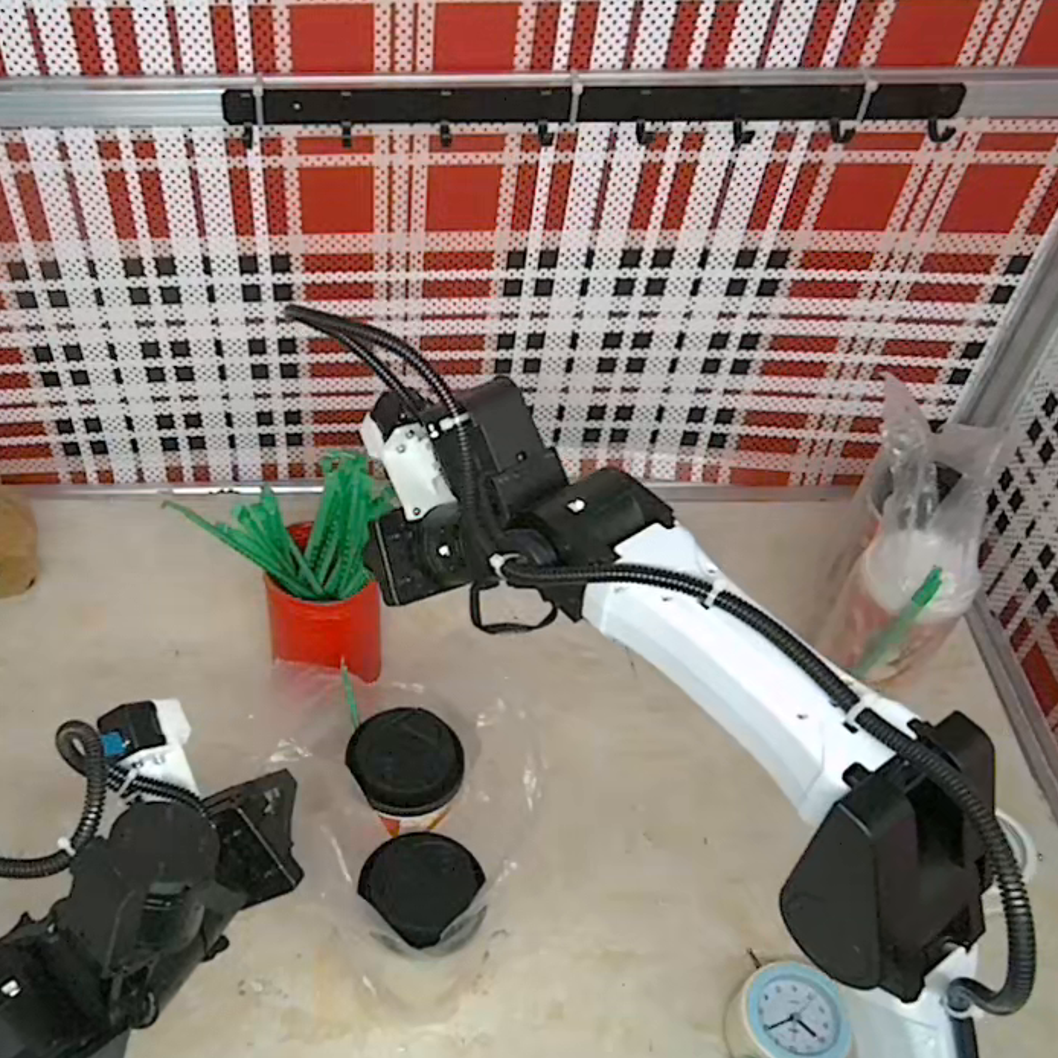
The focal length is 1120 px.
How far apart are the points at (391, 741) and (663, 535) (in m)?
0.284
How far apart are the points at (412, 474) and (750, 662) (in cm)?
29.8
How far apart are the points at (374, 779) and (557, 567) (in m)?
0.250
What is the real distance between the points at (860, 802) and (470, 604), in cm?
31.8
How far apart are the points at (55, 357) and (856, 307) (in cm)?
80.3
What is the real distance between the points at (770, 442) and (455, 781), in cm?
65.2
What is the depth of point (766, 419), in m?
1.216
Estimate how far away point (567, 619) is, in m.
0.645
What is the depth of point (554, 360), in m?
1.166
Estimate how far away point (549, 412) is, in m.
1.224
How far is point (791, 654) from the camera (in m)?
0.561
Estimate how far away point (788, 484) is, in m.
1.263
